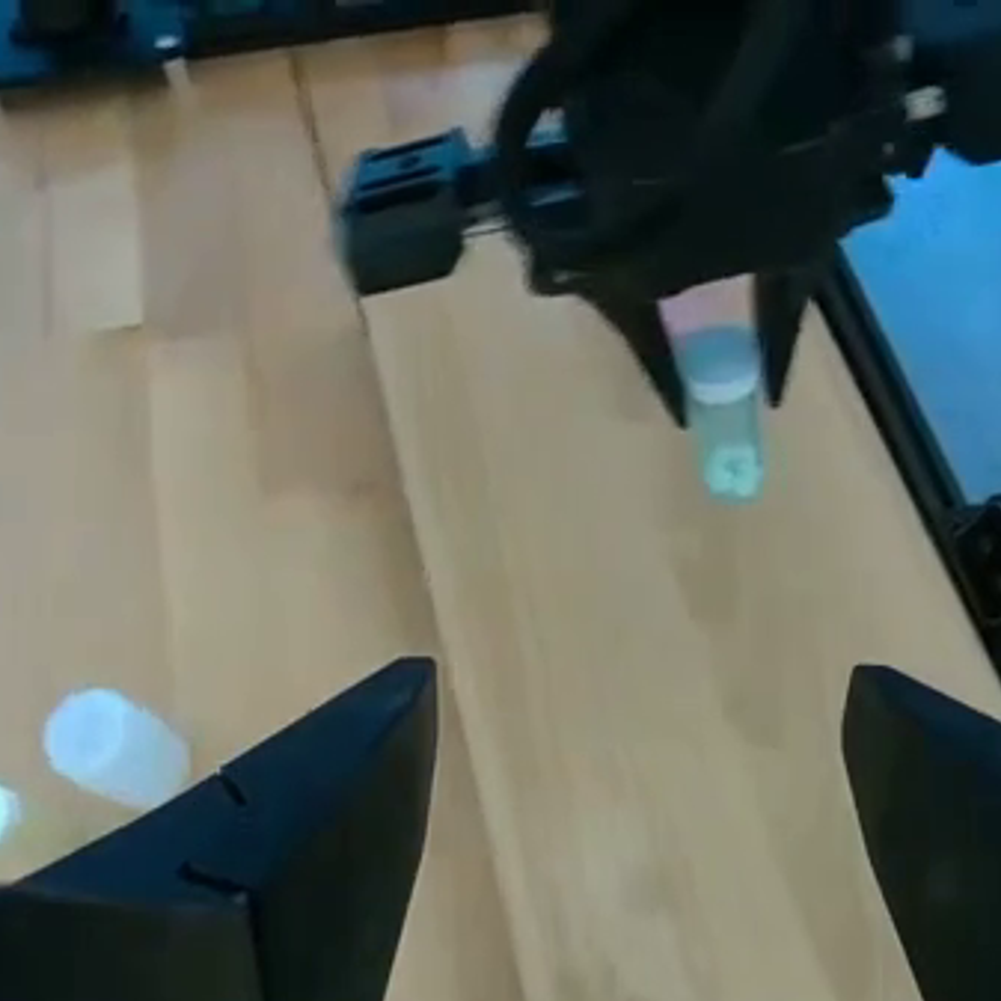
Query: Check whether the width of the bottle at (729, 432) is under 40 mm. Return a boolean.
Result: True
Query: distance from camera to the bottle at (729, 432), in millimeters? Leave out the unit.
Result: 308
